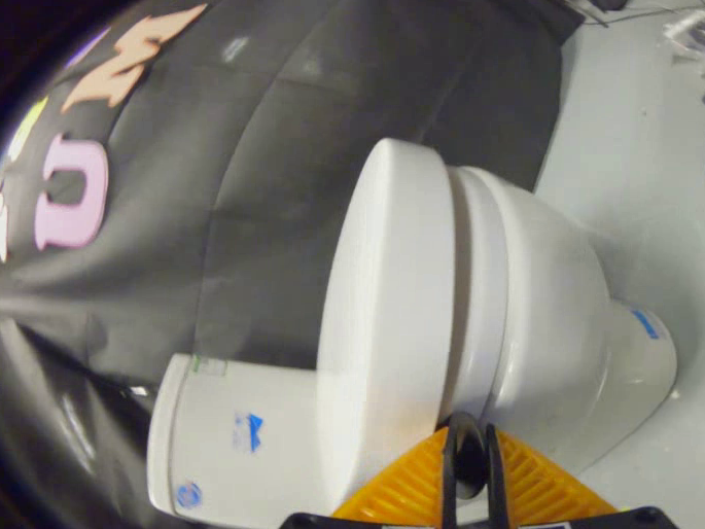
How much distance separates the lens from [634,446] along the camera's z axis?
313 mm

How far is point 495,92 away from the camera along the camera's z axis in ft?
2.16

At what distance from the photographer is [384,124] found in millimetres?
663

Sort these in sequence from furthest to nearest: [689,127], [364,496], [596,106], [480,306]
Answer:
[596,106] → [689,127] → [480,306] → [364,496]

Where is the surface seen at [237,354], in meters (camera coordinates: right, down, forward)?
(-0.310, 0.241, 0.806)

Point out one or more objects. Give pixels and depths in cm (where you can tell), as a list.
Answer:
- pale floor (650, 171): 42.6 cm
- seat (476, 284)
- toilet lid (388, 305)
- cistern (238, 443): 43.1 cm

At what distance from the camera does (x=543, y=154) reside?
2.391 feet

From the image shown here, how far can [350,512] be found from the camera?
76 millimetres

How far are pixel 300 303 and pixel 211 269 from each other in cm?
23.2

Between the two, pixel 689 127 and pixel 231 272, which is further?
pixel 231 272

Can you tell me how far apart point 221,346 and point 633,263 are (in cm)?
92.4

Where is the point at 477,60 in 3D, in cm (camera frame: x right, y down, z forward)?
(22.6, -56.9, 62.5)

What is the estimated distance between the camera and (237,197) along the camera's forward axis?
68.2 cm

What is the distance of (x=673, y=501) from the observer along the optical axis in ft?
0.62

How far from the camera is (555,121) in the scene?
2.301ft

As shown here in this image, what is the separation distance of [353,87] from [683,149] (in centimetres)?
65.9

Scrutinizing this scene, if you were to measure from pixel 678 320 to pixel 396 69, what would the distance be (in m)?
0.77

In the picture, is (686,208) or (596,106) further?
(596,106)
